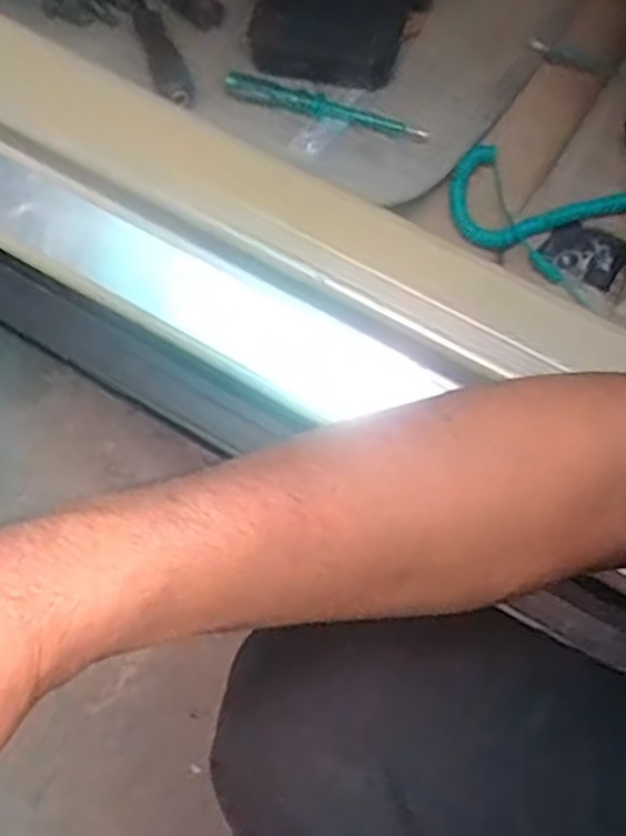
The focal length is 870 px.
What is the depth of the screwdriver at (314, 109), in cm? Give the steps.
Edges: (224, 81), (427, 133)
Physical size parallel to the image plane ~ 14.7 cm
Apparent size = sqrt((427 - 224)**2 + (133 - 81)**2) = 210 px
Depth = focal length * physical size / apparent size = 870 * 14.7 / 210 = 60.9 cm
